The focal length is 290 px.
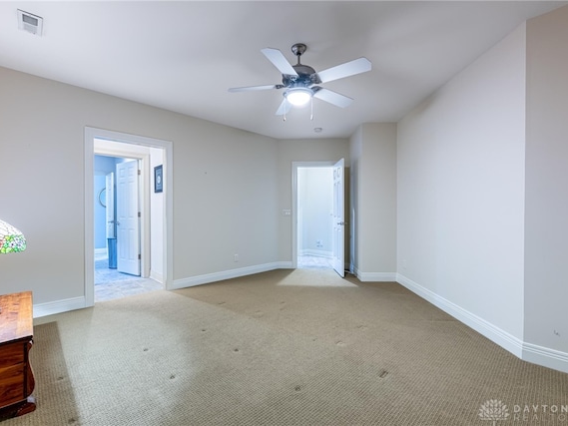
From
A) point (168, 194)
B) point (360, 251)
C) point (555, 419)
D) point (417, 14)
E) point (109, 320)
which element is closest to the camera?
point (555, 419)

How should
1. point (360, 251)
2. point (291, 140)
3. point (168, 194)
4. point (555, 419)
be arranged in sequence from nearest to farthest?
point (555, 419), point (168, 194), point (360, 251), point (291, 140)

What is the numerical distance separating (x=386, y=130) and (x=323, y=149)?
4.37 ft

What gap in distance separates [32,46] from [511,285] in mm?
4471

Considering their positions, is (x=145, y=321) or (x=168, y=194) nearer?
(x=145, y=321)

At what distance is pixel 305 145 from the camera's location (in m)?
5.75

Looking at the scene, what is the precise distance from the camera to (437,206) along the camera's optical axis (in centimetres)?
355

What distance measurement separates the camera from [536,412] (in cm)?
173

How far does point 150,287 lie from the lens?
4.28 metres

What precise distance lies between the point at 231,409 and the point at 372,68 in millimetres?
3057

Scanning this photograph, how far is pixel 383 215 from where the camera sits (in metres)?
4.76

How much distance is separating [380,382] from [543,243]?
5.16ft

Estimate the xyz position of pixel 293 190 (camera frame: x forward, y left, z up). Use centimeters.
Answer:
(575, -19, 45)

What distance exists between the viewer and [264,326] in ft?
9.39

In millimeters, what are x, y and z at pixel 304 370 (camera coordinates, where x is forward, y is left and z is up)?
(2095, -147, -1133)

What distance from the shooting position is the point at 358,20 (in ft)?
7.02

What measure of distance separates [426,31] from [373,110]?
70.9 inches

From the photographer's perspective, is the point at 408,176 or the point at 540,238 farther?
the point at 408,176

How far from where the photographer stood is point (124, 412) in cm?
161

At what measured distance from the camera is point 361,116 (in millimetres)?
4357

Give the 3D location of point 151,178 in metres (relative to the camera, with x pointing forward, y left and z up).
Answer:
(4.85, 2.27, 0.60)

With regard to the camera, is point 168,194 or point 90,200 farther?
point 168,194

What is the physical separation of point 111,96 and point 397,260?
4.67m
